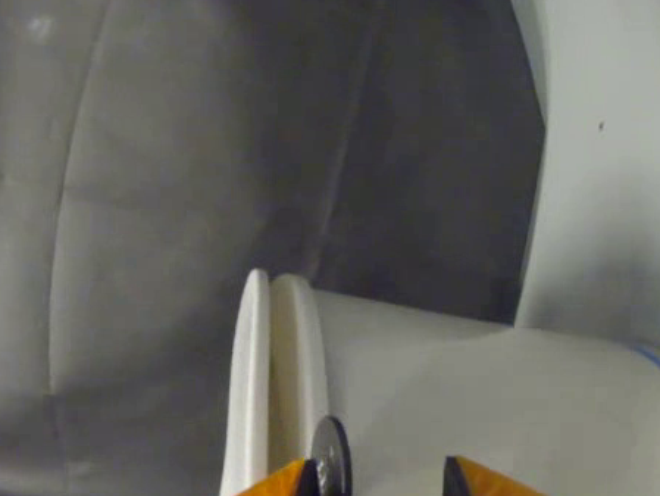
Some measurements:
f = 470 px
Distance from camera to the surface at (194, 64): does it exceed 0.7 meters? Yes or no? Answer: no
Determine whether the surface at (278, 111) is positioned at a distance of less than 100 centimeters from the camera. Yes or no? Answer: yes
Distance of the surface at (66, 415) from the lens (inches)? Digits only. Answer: 21.9
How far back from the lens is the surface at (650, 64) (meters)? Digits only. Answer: 0.312
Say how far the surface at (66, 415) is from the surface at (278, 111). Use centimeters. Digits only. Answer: 55.2
